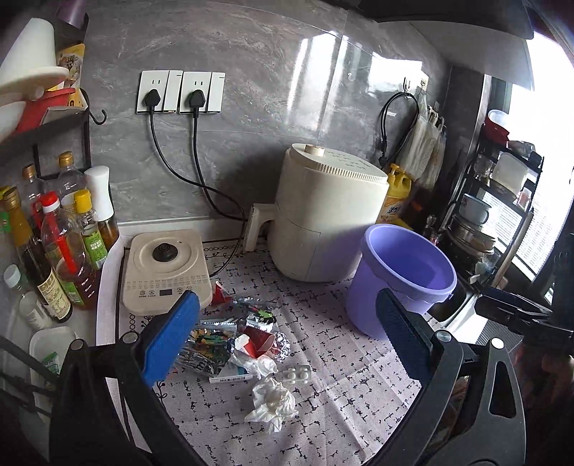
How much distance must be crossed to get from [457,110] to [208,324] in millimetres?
1078

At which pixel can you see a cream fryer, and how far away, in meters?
(323, 211), 0.376 meters

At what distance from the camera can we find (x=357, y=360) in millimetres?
325

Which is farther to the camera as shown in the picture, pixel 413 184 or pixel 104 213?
pixel 413 184

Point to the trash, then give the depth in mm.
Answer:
(248, 341), 282 mm

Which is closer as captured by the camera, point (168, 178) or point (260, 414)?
point (260, 414)

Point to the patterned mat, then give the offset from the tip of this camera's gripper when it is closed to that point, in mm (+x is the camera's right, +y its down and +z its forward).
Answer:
[323, 401], offset (56, 220, 122)

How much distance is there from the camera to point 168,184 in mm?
435

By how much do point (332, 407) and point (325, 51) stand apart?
0.714 m

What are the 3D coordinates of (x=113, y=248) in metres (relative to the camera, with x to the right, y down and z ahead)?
(-0.368, 0.040, 0.365)

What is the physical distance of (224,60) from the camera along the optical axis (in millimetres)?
336

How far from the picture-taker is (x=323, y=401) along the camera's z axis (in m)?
0.252

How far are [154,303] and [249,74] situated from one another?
0.479 m

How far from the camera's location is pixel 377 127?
1.953 ft

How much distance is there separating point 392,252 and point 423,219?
490 mm

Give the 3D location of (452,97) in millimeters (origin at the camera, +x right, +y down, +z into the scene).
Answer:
(706, -563, 604)

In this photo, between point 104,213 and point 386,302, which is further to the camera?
point 104,213

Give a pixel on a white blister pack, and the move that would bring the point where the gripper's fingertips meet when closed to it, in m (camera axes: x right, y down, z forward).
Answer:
[297,374], offset (0.016, 0.177, 0.143)

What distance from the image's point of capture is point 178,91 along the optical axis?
33.0 cm

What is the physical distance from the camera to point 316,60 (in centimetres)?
40.7

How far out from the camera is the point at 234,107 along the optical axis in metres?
0.409
